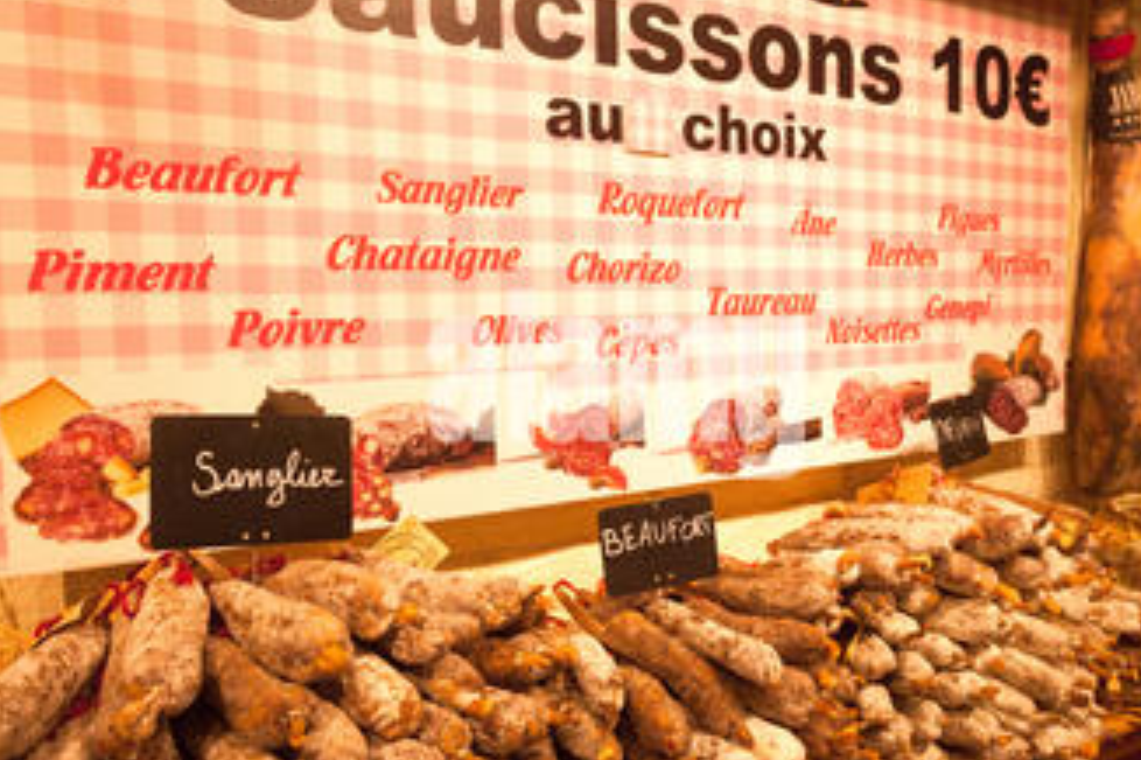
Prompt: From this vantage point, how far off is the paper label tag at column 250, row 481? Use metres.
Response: 0.888 metres

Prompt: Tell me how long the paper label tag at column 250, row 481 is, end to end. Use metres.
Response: 0.164 metres

